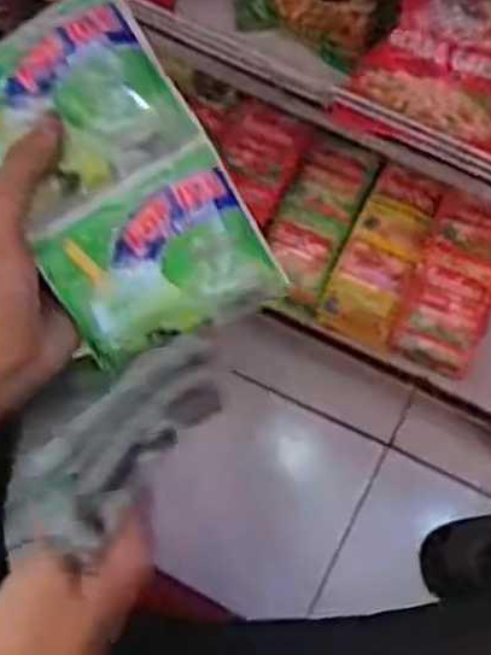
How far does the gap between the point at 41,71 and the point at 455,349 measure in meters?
0.536

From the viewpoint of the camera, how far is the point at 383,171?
902mm

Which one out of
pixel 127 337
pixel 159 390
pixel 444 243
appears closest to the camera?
pixel 159 390

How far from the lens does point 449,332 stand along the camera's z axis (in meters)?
0.867

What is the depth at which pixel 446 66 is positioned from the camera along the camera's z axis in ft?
2.087

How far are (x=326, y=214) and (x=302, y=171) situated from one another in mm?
45

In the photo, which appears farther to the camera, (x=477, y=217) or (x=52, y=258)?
(x=477, y=217)

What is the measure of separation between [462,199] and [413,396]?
23.8 centimetres

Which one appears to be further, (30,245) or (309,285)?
(309,285)

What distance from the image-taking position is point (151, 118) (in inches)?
17.26

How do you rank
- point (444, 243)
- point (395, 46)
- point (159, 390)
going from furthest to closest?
1. point (444, 243)
2. point (395, 46)
3. point (159, 390)

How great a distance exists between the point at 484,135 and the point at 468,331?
25.5cm

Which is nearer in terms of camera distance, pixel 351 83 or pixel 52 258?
pixel 52 258

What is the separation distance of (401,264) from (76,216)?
507 mm

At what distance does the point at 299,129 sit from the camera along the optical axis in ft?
2.940

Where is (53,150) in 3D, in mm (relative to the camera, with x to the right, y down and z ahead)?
(-85, -79, 432)

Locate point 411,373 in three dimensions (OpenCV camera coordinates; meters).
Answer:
(0.162, 0.044, 0.919)

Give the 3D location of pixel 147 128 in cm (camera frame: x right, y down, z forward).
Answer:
(-4.4, -9.0, 43.8)

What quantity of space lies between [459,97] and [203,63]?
19.4 centimetres

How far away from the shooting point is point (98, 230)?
0.441 m

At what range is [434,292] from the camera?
862 mm

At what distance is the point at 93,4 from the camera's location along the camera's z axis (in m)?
0.430

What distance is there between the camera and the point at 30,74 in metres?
0.433
